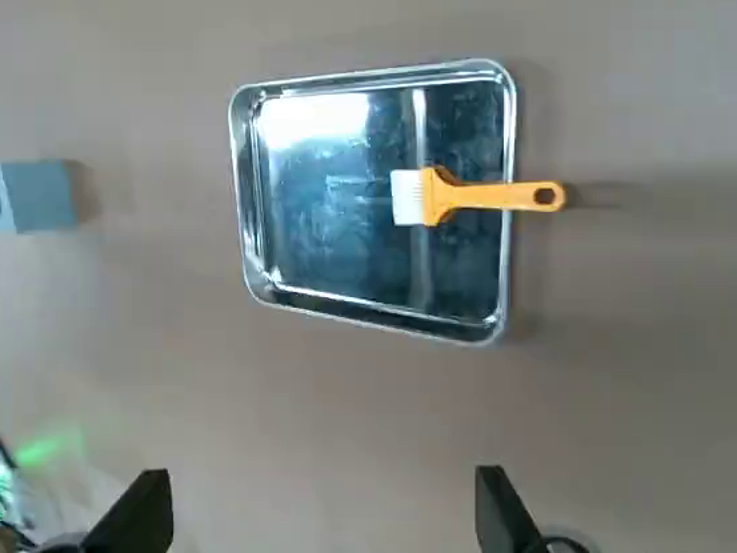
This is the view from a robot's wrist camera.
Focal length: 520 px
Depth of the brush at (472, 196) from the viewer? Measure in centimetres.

roughly 37.3cm

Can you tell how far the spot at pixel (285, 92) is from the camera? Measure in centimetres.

roughly 45.6cm

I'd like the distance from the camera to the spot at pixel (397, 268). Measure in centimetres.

roughly 44.1cm

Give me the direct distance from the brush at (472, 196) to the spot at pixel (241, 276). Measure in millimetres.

roughly 281mm

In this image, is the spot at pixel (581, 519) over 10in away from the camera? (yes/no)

yes

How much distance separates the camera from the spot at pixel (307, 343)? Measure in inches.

roughly 20.4in

